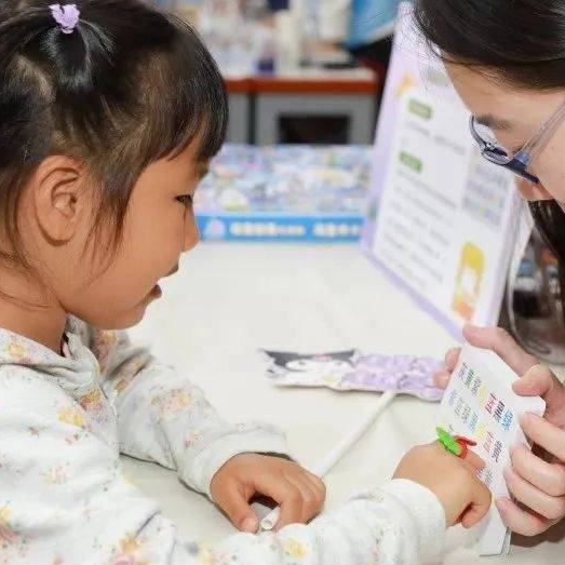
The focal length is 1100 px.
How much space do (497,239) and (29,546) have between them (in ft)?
2.31

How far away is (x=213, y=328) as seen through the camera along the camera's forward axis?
4.51 feet

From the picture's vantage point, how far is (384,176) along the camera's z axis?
1.62 m

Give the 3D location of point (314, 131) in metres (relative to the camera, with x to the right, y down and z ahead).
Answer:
(0.10, -0.46, 3.35)

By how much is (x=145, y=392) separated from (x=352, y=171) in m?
1.00

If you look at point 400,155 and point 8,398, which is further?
point 400,155

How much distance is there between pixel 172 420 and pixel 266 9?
3416mm

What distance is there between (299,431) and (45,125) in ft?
1.38

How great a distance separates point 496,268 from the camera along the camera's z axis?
1242 mm

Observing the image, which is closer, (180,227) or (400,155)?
(180,227)

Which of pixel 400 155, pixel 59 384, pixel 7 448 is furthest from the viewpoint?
pixel 400 155

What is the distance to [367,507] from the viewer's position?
2.65ft

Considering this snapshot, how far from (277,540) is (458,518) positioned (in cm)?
17

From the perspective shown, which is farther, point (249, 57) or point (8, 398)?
point (249, 57)

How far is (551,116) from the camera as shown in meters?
0.84

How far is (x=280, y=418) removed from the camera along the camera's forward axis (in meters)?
1.11

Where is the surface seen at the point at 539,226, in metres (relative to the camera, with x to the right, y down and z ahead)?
(0.26, -0.06, 1.11)

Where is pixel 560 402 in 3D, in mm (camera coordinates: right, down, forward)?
(225, 97, 891)

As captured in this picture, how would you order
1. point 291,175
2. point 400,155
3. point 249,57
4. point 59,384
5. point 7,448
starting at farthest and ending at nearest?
point 249,57, point 291,175, point 400,155, point 59,384, point 7,448

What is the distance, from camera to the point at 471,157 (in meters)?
1.36

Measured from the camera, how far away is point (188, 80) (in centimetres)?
87

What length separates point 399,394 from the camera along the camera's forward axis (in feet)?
3.83

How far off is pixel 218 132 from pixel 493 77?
0.23 meters
